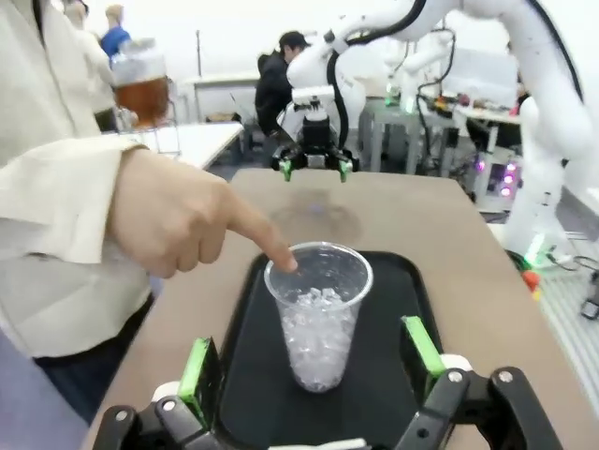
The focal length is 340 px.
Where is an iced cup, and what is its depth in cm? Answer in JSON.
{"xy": [319, 297], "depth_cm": 33.7}
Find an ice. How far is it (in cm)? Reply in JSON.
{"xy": [319, 327], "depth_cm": 27.6}
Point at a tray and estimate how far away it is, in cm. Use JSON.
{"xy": [265, 412], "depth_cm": 32.8}
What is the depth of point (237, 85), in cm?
316.7
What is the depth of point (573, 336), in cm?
51.2
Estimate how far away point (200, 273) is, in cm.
52.1
